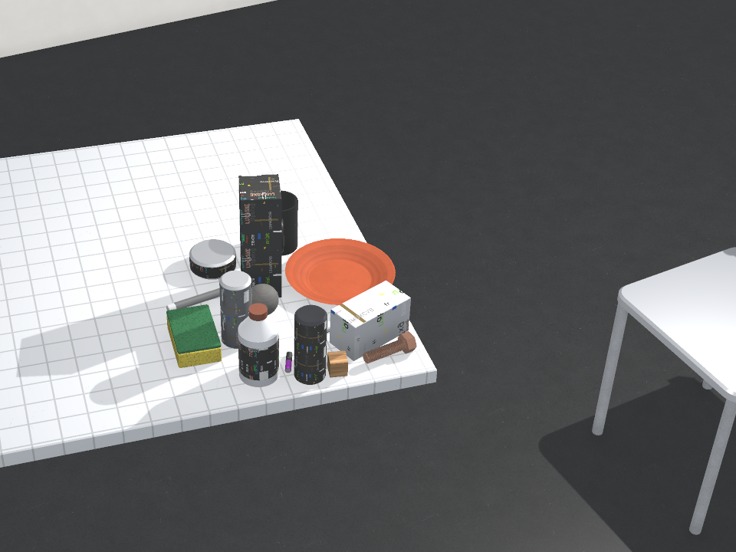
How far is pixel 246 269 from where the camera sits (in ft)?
7.404

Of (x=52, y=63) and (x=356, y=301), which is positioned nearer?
(x=356, y=301)

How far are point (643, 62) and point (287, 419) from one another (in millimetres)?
2411

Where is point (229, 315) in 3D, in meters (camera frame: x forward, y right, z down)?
(2.141, -0.231, 0.066)

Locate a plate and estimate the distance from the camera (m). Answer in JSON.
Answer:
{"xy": [337, 270], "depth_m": 2.370}

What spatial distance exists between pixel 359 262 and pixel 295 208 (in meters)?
0.157

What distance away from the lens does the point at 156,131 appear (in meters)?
4.438

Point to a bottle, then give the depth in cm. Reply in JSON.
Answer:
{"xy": [258, 348], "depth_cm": 206.4}

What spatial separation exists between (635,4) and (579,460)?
2741mm

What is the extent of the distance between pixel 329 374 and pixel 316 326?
0.131m

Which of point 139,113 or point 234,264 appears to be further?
point 139,113

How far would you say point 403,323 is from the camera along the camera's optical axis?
7.298 ft

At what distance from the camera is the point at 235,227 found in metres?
2.471

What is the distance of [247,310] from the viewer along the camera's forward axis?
214.5 centimetres

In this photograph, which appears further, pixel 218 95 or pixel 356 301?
pixel 218 95

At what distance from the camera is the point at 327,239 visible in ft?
7.919

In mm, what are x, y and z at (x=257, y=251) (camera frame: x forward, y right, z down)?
(2235, -193, -43)

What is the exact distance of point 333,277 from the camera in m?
2.351

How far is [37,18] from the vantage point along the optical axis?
4.796m
